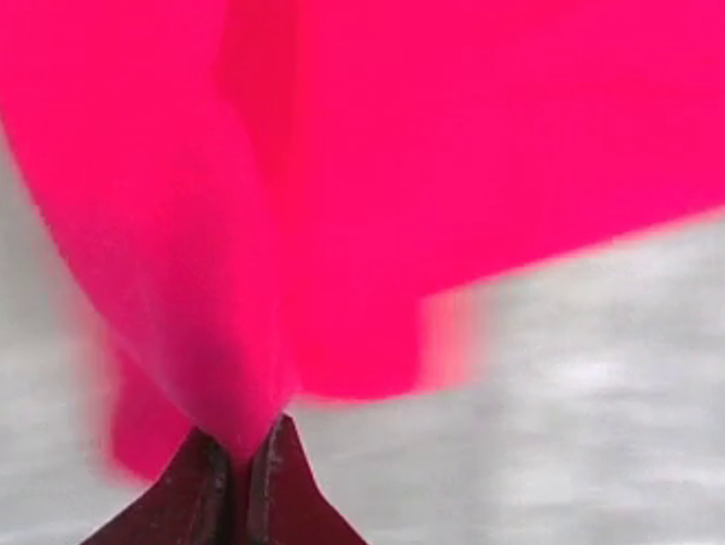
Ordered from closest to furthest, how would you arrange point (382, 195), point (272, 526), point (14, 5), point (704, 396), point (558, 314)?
point (272, 526), point (14, 5), point (382, 195), point (558, 314), point (704, 396)

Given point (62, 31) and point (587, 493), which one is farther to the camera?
point (587, 493)

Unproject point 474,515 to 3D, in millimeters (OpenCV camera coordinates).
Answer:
(36, 78, 279)

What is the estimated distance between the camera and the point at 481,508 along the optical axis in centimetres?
27.9

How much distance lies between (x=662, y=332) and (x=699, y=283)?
18 millimetres

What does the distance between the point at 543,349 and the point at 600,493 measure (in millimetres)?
59

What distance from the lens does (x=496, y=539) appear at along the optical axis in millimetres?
284

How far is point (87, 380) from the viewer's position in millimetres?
233

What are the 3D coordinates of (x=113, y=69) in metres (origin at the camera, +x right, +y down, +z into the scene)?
(-0.061, -0.049, 0.209)

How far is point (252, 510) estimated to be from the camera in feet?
0.316

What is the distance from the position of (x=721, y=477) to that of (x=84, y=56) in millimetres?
240

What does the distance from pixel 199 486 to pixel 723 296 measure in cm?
21.5

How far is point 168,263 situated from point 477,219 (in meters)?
0.085

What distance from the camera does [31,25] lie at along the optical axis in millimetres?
202

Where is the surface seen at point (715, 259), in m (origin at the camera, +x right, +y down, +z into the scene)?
(0.104, -0.003, 0.269)

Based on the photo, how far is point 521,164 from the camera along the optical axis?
0.241 m

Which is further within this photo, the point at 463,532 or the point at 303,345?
the point at 463,532

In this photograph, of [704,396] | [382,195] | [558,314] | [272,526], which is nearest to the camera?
[272,526]

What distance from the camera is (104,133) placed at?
21.2 cm

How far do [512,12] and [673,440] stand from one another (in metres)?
0.149

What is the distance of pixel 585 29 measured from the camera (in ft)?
0.759

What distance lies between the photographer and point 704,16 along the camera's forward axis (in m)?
0.237
